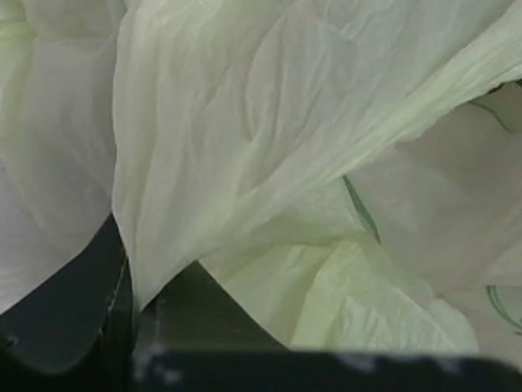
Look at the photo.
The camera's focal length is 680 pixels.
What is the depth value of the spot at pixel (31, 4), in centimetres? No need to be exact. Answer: It's roughly 20 cm from the lens.
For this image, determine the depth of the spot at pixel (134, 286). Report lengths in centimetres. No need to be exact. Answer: It's 10 cm away.
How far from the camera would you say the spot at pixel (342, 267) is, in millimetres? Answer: Around 170 mm.
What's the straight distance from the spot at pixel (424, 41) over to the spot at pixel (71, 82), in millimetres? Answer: Approximately 106 mm.
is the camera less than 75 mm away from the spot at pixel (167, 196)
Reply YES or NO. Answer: NO
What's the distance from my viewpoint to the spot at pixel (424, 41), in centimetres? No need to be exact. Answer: 12 cm.
